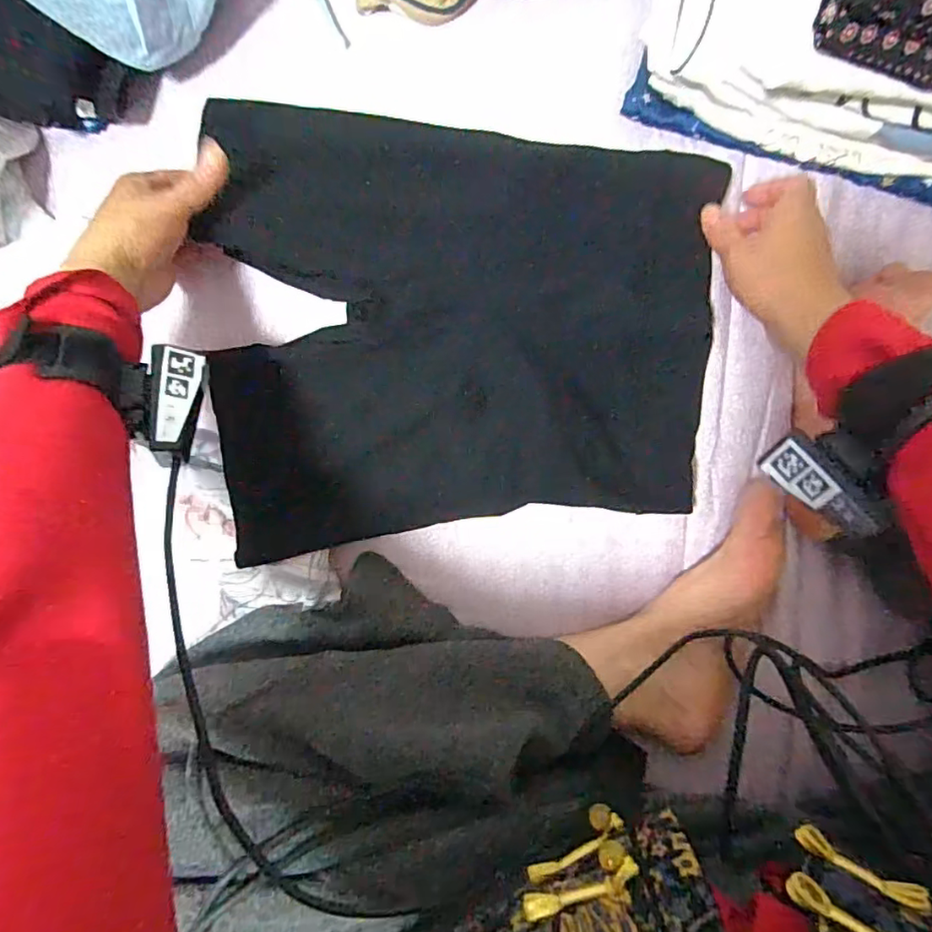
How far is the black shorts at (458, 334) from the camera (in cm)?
42.3
